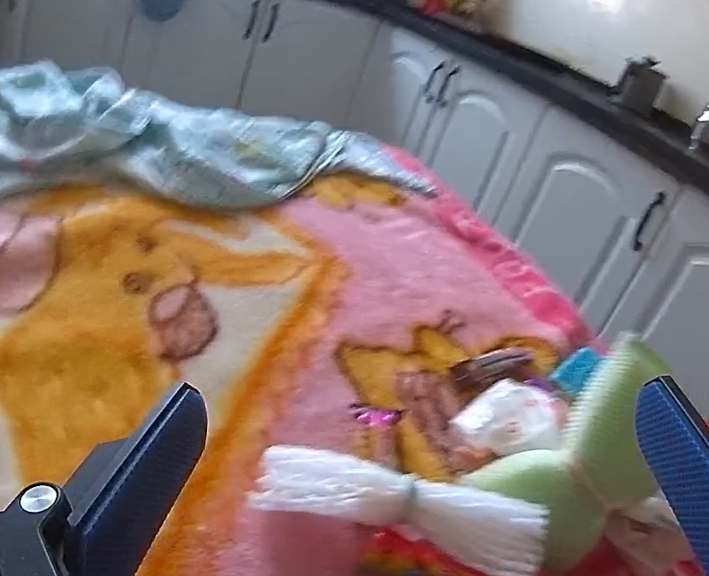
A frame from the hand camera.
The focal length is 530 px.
Check if the spot at pixel (38, 273) is closer to camera than the spot at pixel (390, 119).
(A) Yes (B) No

A

How much is the distance from the spot at pixel (390, 119) to the spot at pixel (676, 109)?
(A) 145.9 centimetres (B) 90.7 centimetres (C) 234.8 centimetres

B

Let me know the depth of the spot at pixel (38, 90).
(A) 73.7 centimetres (B) 48.6 centimetres

B

Find the distance between the spot at pixel (410, 319) and the spot at pixel (691, 232).
(A) 69.4 centimetres (B) 138.7 centimetres

A

What is the distance between the camera and the spot at pixel (691, 232)?
(A) 81.8 centimetres (B) 35.8 centimetres (C) 54.1 centimetres (D) 123.7 centimetres

A

What's nearer the camera in this picture, the spot at pixel (410, 319) or the spot at pixel (676, 109)?
(A) the spot at pixel (410, 319) (B) the spot at pixel (676, 109)

A

